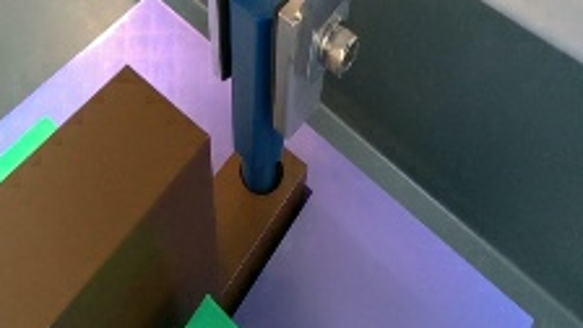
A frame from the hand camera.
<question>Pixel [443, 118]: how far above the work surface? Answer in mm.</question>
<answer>It's 36 mm up.</answer>
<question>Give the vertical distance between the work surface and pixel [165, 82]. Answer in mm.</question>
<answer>It's 53 mm up.</answer>
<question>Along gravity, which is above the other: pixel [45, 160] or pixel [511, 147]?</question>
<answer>It's pixel [45, 160].</answer>
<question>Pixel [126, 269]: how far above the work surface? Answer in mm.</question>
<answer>Its height is 136 mm.</answer>
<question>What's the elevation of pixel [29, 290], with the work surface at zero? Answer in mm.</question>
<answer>Its height is 142 mm.</answer>
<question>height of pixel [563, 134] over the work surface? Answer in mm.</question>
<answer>Its height is 62 mm.</answer>
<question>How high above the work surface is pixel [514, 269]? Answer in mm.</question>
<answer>It's 0 mm up.</answer>
